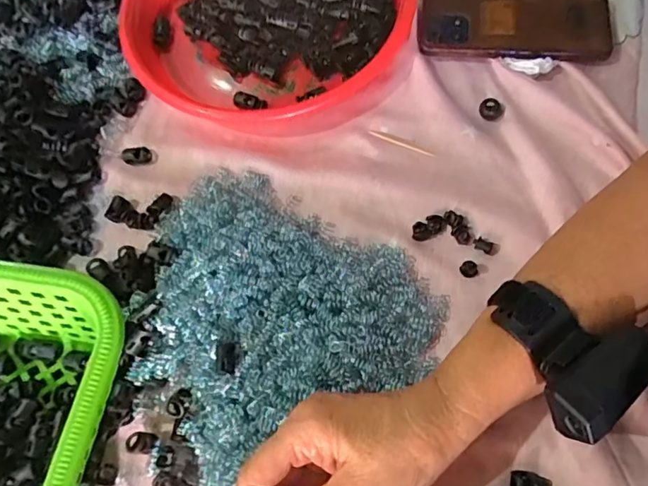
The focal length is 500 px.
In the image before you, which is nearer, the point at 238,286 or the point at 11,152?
the point at 238,286

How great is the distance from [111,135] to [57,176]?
5.5 centimetres

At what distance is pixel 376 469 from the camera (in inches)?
9.92

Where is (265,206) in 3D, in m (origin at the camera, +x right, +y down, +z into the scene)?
(-0.042, -0.028, 0.402)

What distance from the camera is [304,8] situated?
453 mm

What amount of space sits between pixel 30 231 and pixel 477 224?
13.38 inches

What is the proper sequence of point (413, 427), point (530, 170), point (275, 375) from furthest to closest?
1. point (530, 170)
2. point (275, 375)
3. point (413, 427)

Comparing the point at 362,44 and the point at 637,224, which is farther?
the point at 362,44

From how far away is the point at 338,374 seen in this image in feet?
1.083

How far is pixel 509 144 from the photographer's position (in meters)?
0.382

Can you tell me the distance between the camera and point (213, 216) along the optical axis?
0.394 m

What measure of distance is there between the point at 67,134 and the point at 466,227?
1.094 ft

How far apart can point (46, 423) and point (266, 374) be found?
0.141 meters

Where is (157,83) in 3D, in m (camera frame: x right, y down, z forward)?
(-0.130, -0.130, 0.438)

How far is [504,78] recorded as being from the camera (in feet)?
1.321

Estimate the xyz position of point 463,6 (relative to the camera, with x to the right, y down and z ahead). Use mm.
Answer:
(125, -210, 429)

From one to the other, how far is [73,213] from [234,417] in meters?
0.218

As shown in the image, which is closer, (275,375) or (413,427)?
(413,427)

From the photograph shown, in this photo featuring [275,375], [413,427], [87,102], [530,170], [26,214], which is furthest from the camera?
[87,102]

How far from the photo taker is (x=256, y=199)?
0.406m

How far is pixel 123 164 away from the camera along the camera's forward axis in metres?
0.449

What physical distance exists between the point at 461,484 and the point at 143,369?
224mm

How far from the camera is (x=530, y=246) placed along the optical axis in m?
0.345
